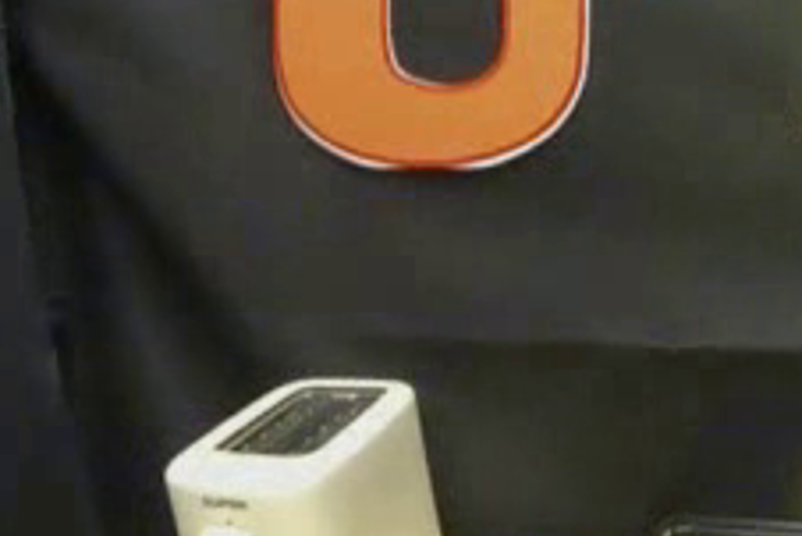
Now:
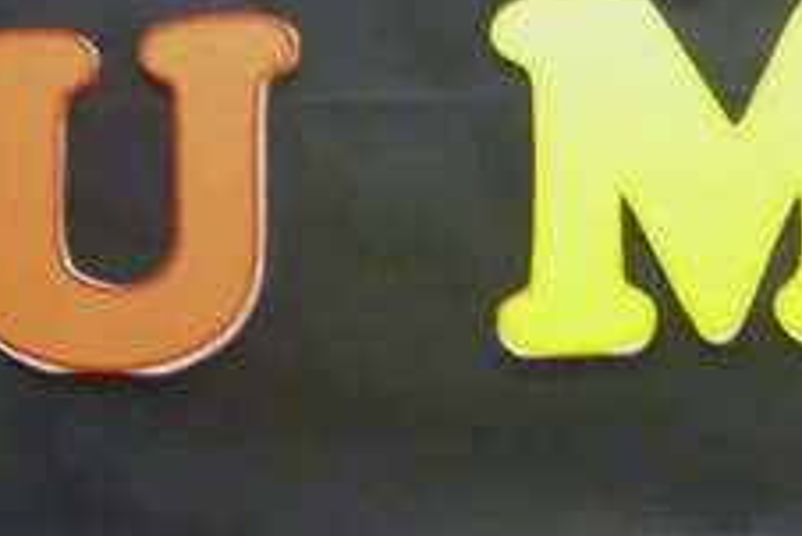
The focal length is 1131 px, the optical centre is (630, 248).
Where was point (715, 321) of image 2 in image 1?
out of view
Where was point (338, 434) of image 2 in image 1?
[660, 227]
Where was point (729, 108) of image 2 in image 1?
out of view
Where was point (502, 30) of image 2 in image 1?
out of view
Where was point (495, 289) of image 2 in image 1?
out of view
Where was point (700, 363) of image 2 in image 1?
out of view
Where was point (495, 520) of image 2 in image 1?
out of view
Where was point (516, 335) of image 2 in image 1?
out of view
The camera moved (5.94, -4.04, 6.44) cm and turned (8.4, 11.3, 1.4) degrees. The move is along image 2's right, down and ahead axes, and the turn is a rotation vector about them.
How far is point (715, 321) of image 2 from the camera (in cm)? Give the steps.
Same point in image 1: out of view, so can't triangulate
Estimated depth ~ 77.9 cm
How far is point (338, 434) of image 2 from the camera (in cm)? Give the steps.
Same point in image 1: (660, 227)
Lens distortion: too large to triangulate
Estimated depth ~ 75.5 cm
